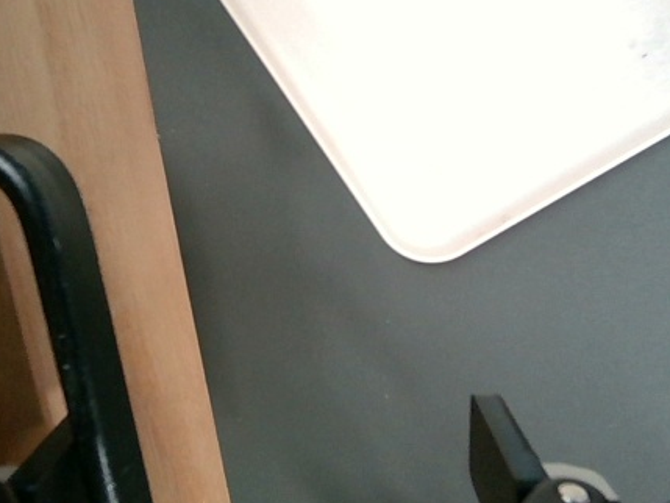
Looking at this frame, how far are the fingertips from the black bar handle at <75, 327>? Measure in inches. about 2.4 inches
